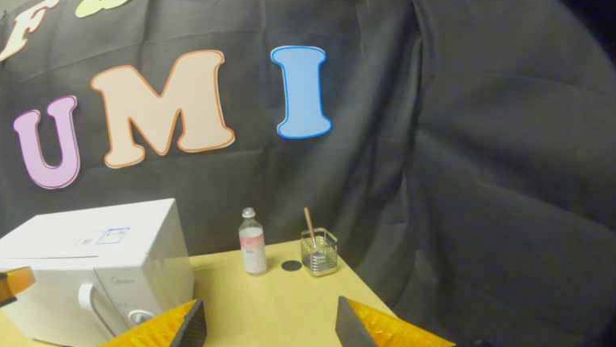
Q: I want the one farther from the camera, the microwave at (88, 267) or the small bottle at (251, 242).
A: the small bottle
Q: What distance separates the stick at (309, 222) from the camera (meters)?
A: around 0.668 meters
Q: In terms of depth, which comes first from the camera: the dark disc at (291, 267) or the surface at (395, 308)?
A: the dark disc at (291, 267)
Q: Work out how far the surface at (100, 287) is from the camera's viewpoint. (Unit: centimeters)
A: around 23.0 centimeters
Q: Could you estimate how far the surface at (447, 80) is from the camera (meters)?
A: around 0.666 meters
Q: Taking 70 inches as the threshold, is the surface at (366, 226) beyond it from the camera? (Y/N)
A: N
